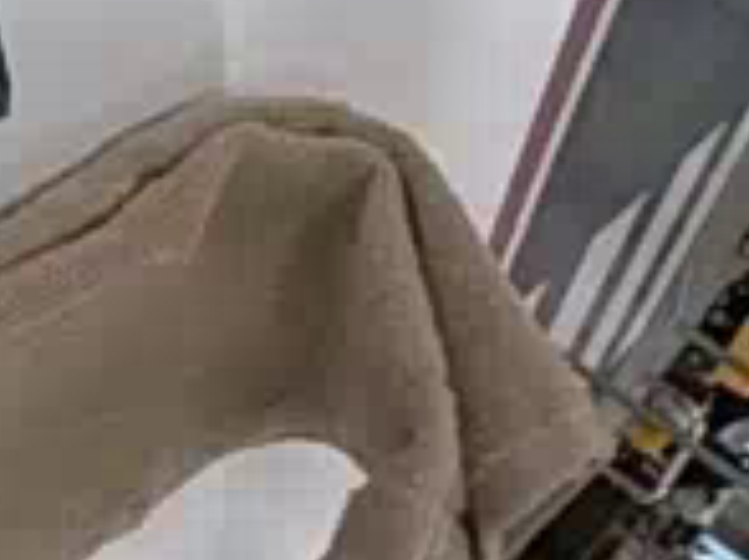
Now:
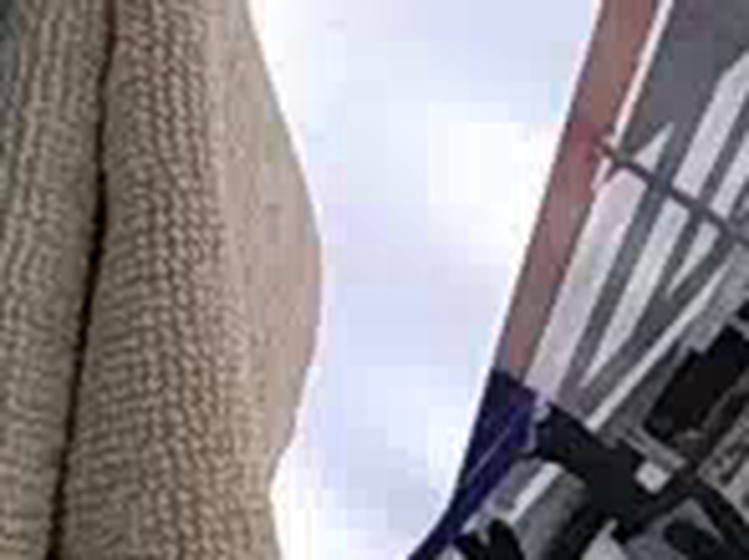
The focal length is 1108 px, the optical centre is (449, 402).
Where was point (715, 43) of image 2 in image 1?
[588, 207]
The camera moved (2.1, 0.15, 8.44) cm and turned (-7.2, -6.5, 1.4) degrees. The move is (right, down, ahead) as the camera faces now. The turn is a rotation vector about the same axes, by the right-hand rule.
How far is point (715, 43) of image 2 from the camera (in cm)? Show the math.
In image 1: (588, 207)
Lens distortion: small
Corrected for the turn = (588, 207) rotated by (7.2, 6.5, -1.4) degrees = (718, 48)
Shift in y = 48 - 43 = 5 px, too small to triangulate
Depth by eye: about 382.5 cm
